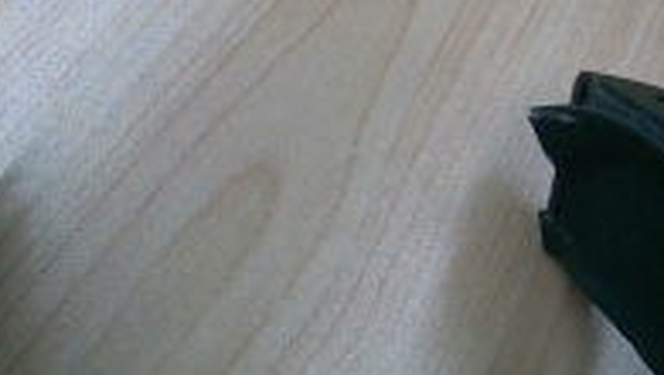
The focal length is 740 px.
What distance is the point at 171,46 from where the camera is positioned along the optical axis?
0.357ft

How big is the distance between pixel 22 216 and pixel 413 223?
5.4 centimetres

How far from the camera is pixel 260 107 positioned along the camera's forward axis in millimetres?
108

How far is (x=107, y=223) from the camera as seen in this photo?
98 millimetres

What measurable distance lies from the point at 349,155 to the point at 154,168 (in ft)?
0.09

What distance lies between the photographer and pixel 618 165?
84 mm

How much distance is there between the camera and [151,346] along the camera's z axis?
9.4cm

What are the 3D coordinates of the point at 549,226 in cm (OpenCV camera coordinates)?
(2.8, 0.5, 10.6)

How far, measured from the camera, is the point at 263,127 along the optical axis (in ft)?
0.35

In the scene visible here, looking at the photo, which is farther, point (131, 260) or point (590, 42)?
point (590, 42)

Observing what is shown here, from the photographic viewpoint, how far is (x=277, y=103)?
0.11 meters

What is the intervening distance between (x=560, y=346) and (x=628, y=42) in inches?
1.94

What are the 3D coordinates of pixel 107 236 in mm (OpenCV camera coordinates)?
(-31, 7, 98)

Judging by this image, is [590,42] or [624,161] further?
[590,42]

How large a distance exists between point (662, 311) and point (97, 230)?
0.07m

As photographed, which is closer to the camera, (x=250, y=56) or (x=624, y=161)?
(x=624, y=161)

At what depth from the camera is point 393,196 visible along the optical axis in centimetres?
10.7

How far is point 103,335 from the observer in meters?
0.09

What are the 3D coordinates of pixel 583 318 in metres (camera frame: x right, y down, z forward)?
(0.032, 0.017, 0.105)
